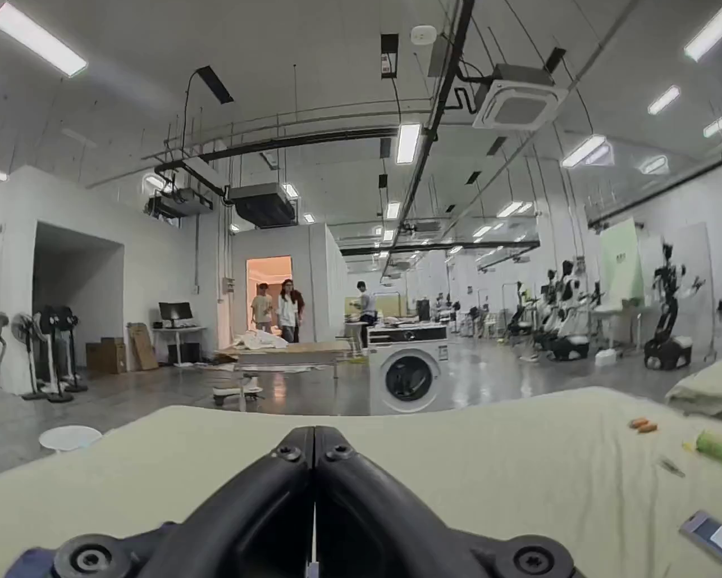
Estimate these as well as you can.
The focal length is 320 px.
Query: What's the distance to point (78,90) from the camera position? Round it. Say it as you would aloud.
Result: Three hundred sixty centimetres
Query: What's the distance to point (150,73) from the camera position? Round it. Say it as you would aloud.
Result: Four hundred centimetres
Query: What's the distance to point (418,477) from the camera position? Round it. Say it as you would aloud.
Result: Seventy centimetres
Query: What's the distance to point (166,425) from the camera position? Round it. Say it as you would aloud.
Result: Ninety-five centimetres
